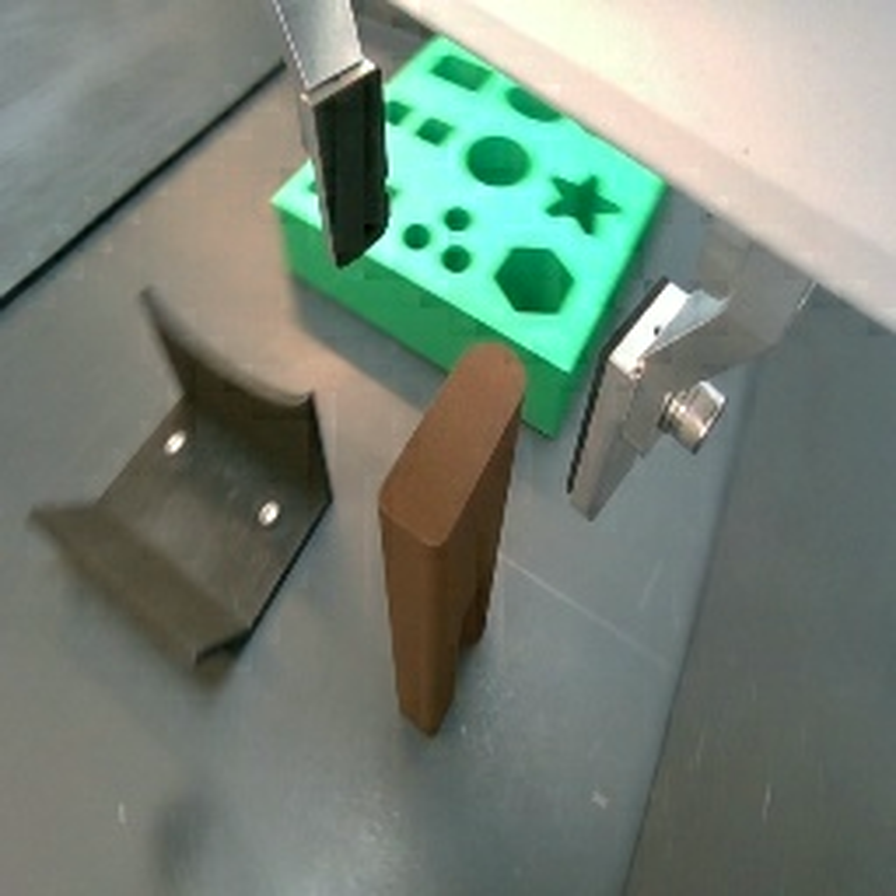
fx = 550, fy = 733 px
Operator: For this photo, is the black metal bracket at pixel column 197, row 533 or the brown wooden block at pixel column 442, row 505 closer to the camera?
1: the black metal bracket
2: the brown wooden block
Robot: 2
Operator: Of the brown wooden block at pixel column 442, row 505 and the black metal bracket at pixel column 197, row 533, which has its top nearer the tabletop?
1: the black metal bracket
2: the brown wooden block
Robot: 1
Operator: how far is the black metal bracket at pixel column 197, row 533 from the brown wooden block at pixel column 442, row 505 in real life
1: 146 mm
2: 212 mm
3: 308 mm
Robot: 2
